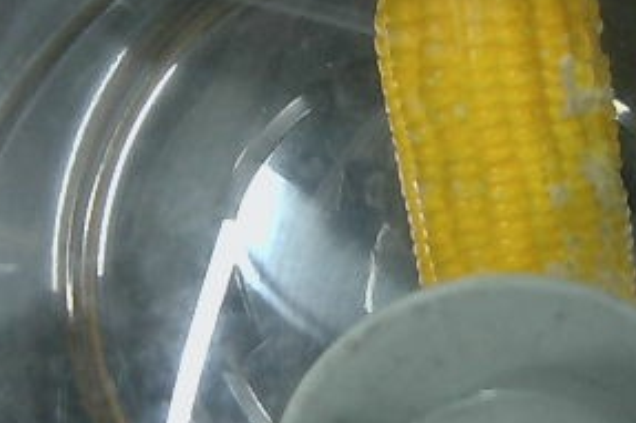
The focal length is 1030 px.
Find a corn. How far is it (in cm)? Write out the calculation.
Location: (497, 85)
Endpoints: (394, 136), (613, 102)
Size in pixels = sqrt((613 - 394)**2 + (136 - 102)**2) = 222 px
True size ~ 4.9 cm
Distance from the camera = focal length * true size / size in pixels = 1030 * 4.9 / 222 = 22.7 cm
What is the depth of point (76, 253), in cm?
23.3
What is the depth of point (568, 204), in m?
0.221
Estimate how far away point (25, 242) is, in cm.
21.2
